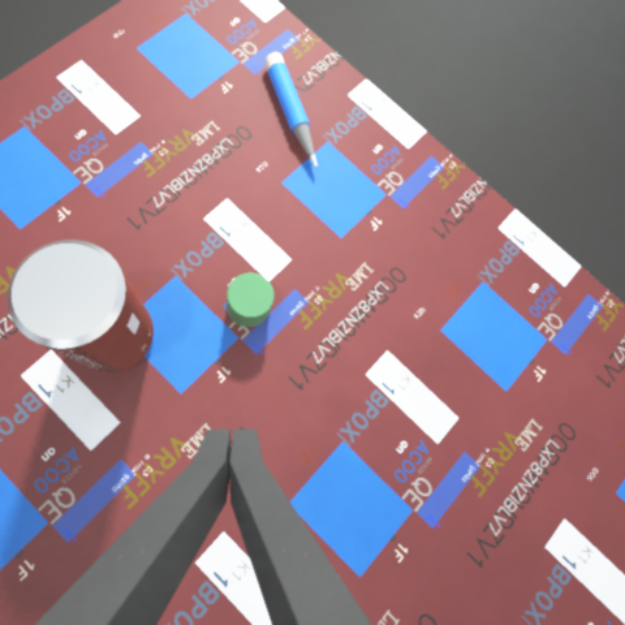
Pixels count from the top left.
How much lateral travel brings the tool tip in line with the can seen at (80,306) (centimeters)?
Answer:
9.6 left
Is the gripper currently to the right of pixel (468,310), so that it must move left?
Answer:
Nope
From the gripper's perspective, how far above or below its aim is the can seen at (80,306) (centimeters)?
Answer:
1.5 up
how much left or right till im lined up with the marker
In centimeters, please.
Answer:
3.5 right
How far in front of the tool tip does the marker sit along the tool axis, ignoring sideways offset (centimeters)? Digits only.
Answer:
34.2
